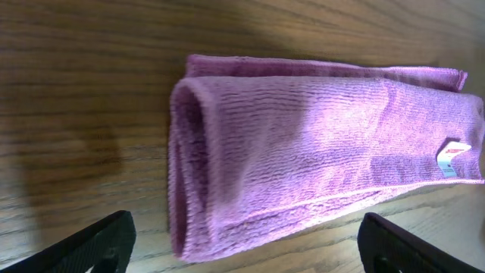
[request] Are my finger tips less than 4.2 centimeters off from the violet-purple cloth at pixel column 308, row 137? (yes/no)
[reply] No.
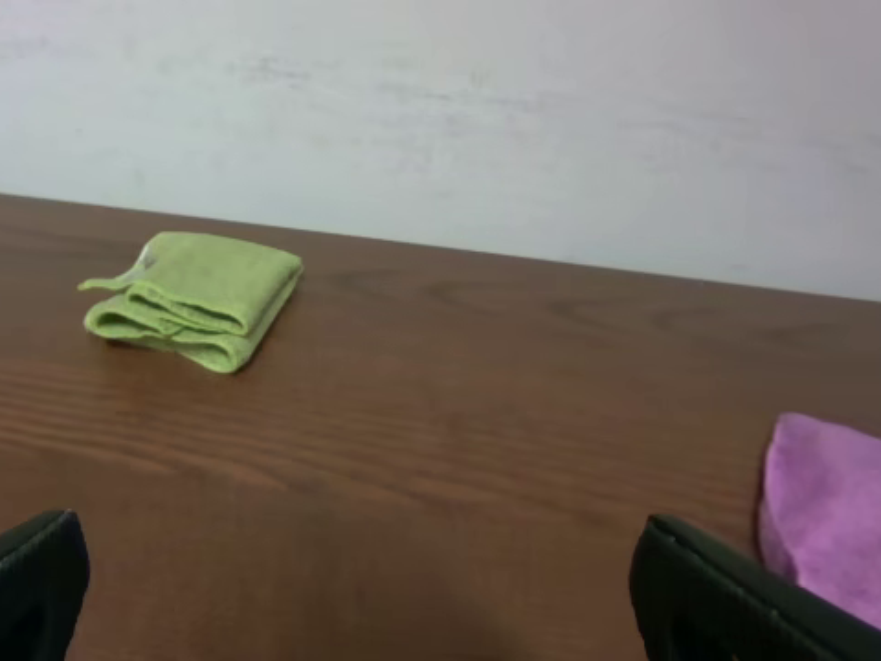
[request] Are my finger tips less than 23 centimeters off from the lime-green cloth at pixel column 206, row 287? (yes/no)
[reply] No.
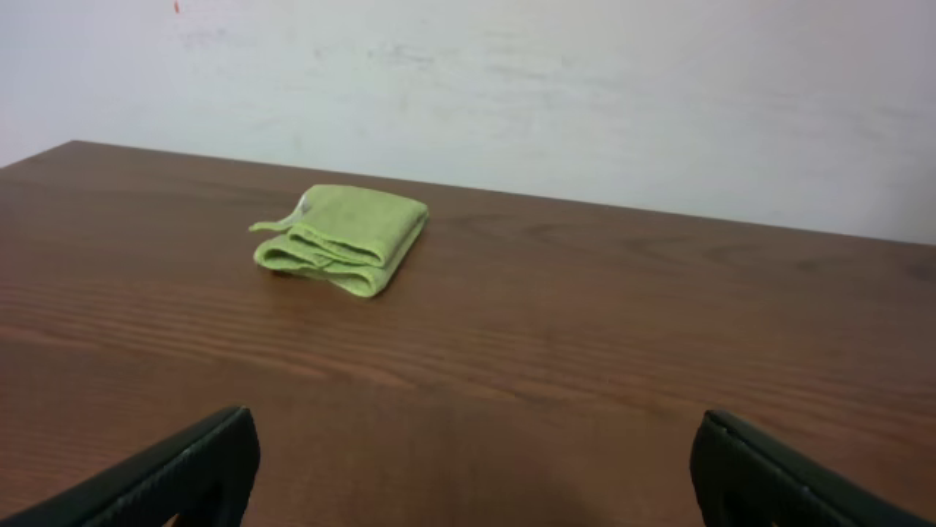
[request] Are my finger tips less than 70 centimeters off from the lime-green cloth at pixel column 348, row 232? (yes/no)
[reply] Yes.
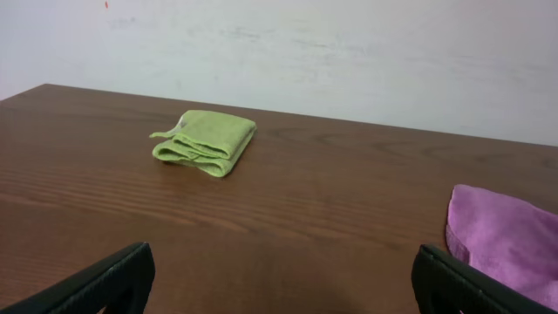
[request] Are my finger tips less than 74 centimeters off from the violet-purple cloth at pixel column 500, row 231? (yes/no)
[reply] Yes.
